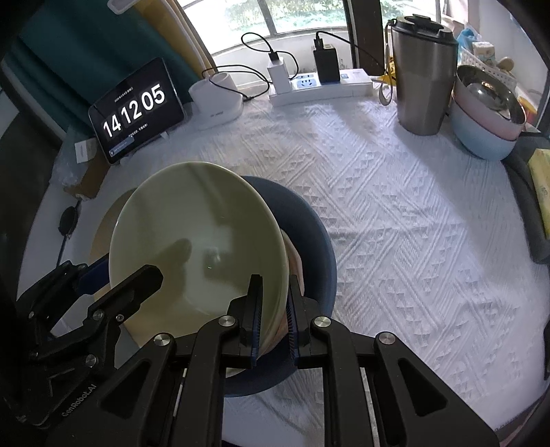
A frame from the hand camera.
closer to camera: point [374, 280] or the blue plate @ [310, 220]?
the blue plate @ [310, 220]
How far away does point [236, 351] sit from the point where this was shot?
approximately 6.6 cm
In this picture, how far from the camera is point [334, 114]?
approximately 28.9 cm
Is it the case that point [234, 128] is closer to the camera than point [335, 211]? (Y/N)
N
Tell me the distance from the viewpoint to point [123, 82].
approximately 30.8 cm
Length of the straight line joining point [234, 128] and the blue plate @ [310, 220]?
approximately 27.4 cm
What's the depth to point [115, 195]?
approximately 36.6 cm
